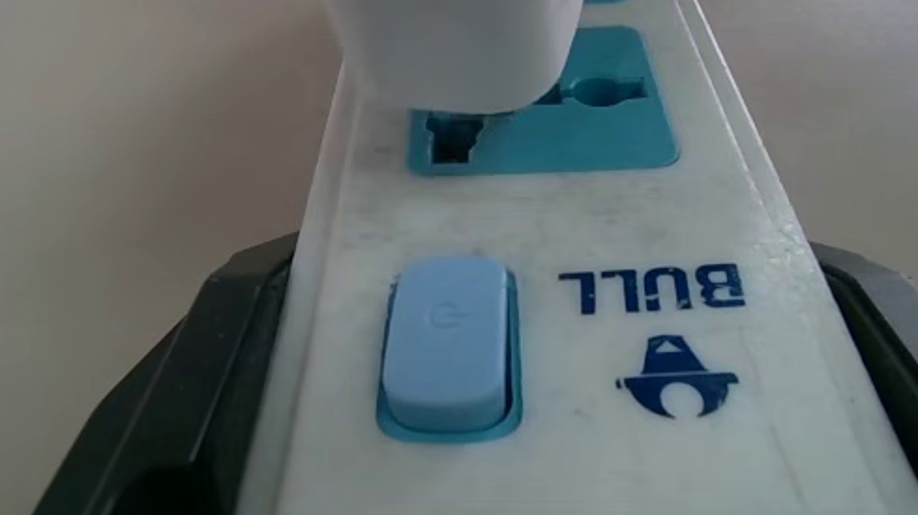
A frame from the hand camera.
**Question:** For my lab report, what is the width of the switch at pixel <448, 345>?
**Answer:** 1.1 centimetres

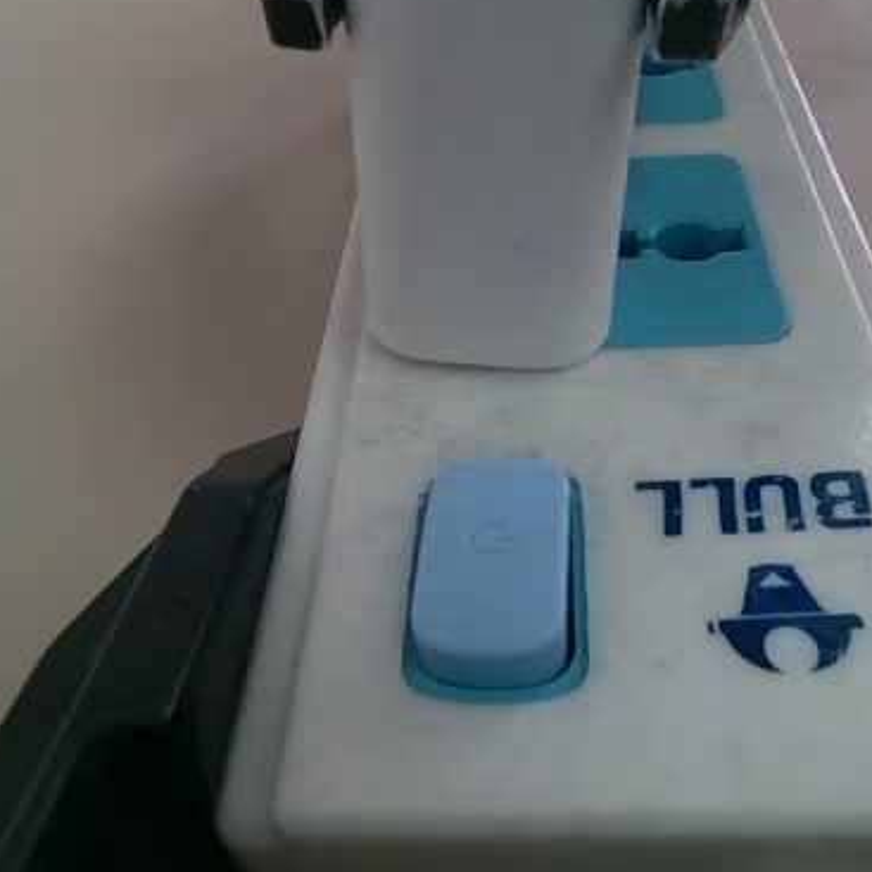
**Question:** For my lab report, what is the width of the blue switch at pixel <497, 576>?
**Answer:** 1.1 centimetres

